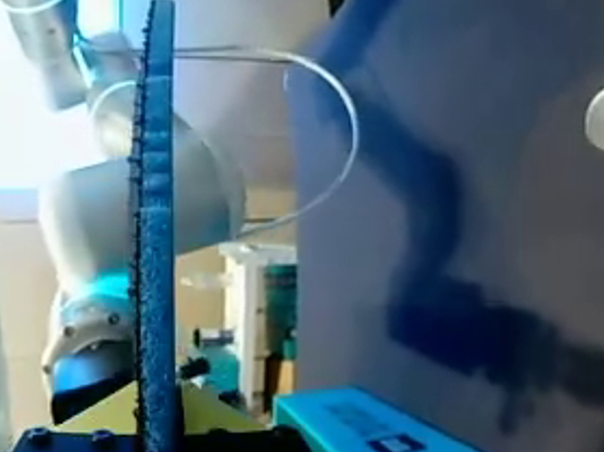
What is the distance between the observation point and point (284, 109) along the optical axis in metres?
2.284

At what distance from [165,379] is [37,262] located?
7.580 feet

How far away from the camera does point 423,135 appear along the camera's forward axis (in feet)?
1.862

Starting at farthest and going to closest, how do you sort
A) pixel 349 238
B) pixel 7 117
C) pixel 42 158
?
pixel 42 158 > pixel 7 117 > pixel 349 238

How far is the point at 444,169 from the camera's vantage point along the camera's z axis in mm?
530

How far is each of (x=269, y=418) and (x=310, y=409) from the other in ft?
4.587

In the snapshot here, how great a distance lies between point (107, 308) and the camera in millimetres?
322

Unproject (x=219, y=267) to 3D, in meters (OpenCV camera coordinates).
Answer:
(-0.413, 0.209, 2.287)

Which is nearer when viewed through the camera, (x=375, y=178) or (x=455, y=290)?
(x=455, y=290)

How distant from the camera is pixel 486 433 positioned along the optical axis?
1.407ft

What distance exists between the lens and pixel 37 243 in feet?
6.498

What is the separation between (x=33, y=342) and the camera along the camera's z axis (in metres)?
2.063

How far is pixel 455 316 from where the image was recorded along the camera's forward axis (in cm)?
50.8

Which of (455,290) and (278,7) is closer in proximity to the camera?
(455,290)

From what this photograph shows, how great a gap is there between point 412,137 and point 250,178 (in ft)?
5.745

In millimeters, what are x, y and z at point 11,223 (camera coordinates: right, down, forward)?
(-1406, -3, 1918)

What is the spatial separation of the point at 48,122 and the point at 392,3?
1.400 m

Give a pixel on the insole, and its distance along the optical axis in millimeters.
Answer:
(161, 331), 79 millimeters
